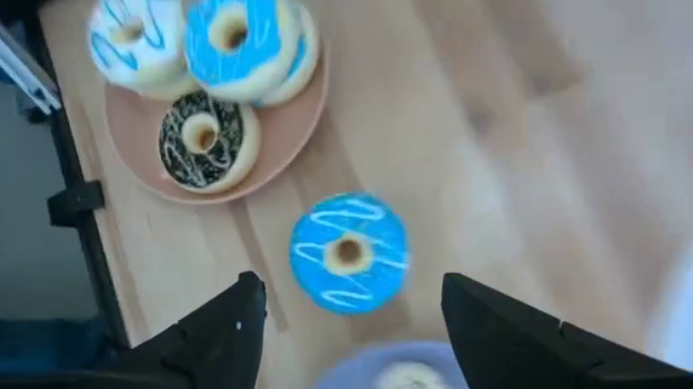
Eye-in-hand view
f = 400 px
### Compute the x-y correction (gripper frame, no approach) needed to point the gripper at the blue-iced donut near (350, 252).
Right by 11 mm, down by 59 mm.

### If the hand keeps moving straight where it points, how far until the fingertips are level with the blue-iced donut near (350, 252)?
146 mm.

